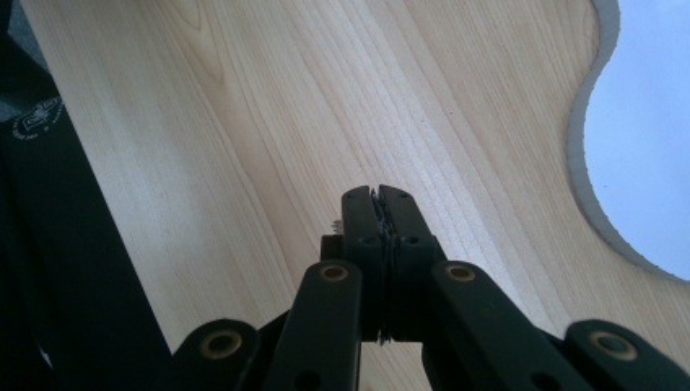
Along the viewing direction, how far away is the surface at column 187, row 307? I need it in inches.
8.6 inches
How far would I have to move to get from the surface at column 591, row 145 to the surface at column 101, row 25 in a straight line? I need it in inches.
12.6 inches
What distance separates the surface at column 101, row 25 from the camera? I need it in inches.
9.1 inches
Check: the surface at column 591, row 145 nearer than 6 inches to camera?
No
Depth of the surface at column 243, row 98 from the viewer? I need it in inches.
9.0 inches
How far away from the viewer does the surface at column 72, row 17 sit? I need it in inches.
9.1 inches
